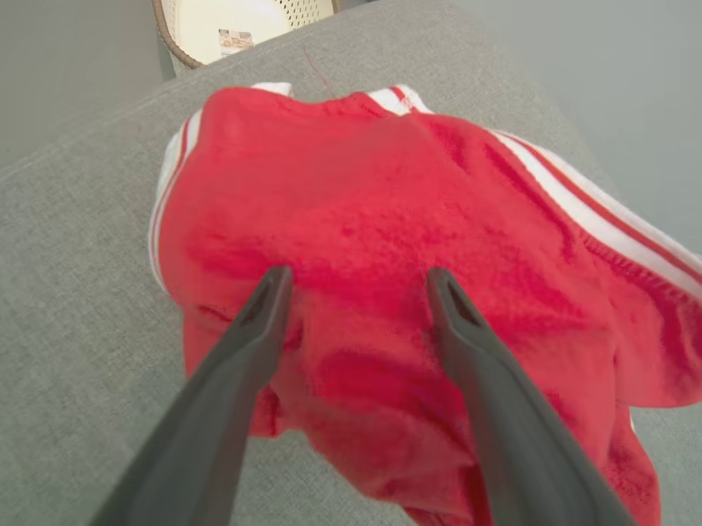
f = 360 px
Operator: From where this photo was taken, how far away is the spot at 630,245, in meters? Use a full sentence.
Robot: The z-distance from the camera to the spot at 630,245 is 0.130 meters.
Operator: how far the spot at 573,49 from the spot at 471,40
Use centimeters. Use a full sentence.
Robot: The actual distance between the spot at 573,49 and the spot at 471,40 is close to 30.3 centimeters.
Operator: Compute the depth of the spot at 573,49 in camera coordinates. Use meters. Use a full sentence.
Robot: Measured from the camera, the spot at 573,49 is 0.473 meters away.
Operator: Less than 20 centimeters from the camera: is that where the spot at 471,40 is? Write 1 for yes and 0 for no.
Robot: 0
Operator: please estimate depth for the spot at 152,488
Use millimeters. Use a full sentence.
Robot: The estimated depth of the spot at 152,488 from the camera is 55 millimeters.
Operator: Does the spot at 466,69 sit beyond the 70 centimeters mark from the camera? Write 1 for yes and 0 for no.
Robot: 0
